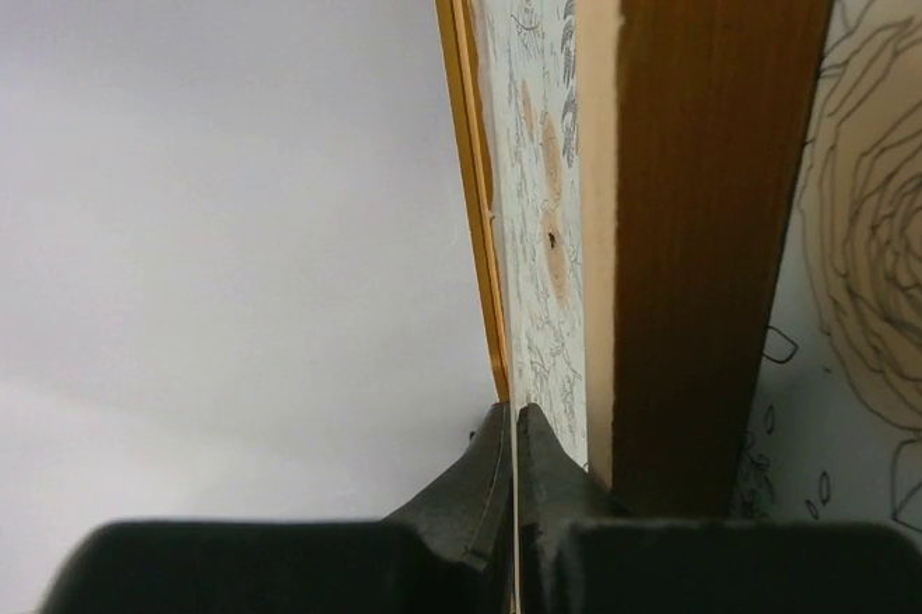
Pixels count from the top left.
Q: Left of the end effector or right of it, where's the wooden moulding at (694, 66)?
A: right
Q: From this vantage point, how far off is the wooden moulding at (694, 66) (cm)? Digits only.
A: 6
